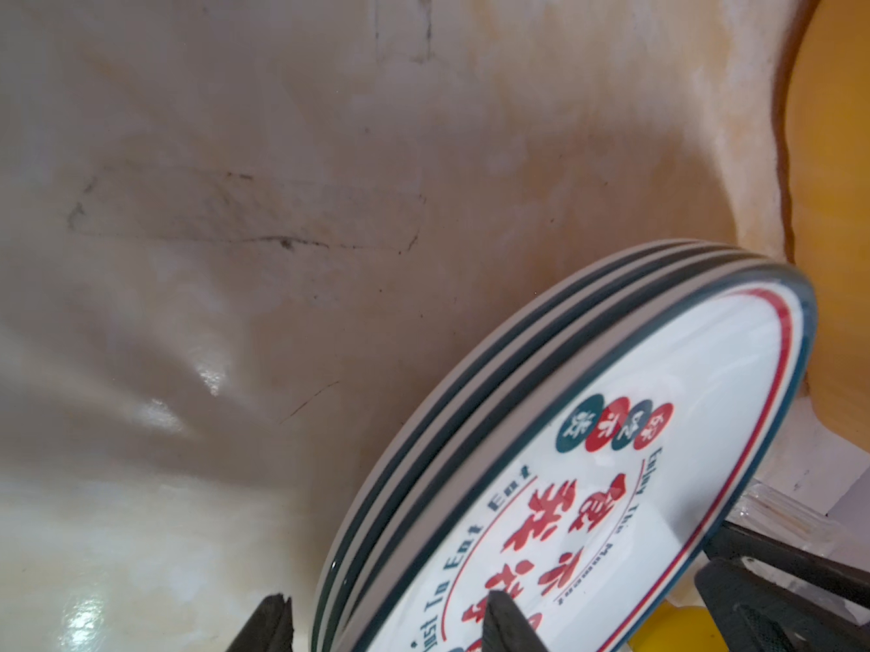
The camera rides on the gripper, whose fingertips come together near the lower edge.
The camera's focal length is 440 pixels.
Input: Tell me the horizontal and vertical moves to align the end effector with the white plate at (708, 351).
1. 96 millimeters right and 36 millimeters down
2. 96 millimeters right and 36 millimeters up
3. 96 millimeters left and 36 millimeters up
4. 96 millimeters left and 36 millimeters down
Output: 2.
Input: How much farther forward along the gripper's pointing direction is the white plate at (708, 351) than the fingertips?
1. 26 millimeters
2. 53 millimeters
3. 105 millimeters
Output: 2.
